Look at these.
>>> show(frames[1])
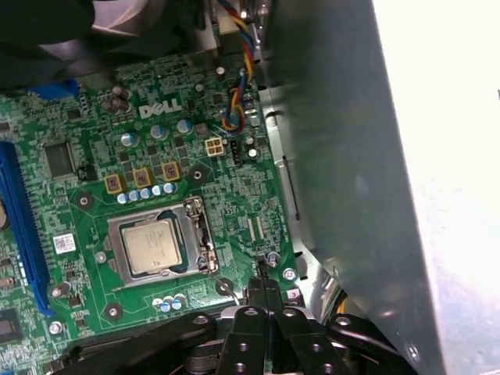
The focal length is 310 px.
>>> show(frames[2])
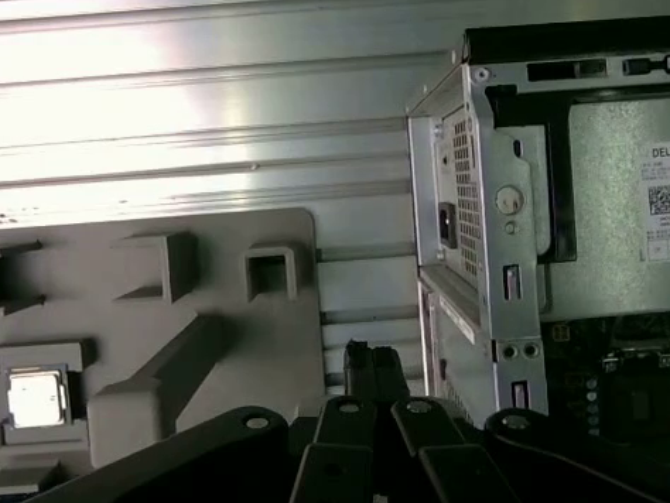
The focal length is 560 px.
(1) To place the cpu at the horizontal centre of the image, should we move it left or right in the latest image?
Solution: Right.
